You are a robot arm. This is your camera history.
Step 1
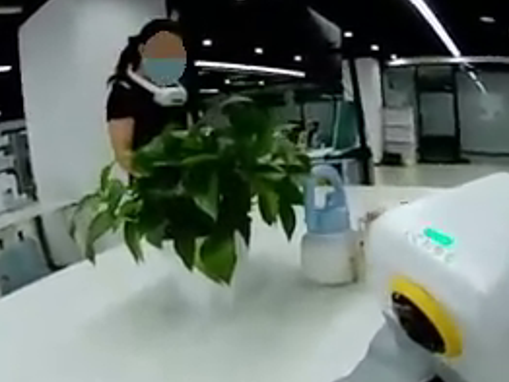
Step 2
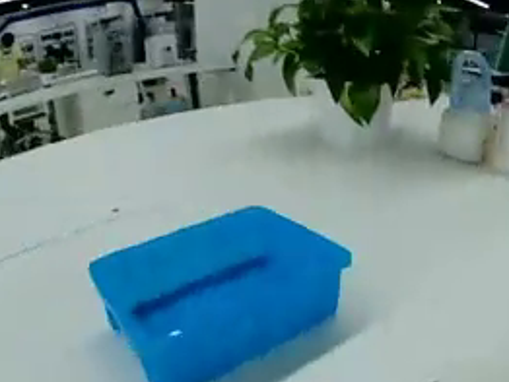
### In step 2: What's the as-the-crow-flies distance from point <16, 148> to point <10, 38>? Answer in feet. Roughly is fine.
5

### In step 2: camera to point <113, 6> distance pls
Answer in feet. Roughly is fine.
16

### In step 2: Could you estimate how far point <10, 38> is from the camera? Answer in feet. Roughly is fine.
14

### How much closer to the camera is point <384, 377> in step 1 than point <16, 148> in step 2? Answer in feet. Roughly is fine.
13

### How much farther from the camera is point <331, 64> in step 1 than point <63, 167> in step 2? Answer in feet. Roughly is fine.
5

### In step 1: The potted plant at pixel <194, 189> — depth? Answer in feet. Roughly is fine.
2

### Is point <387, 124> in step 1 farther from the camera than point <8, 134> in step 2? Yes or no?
yes

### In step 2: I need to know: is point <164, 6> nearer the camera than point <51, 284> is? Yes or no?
no

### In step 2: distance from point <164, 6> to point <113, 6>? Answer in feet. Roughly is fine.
2

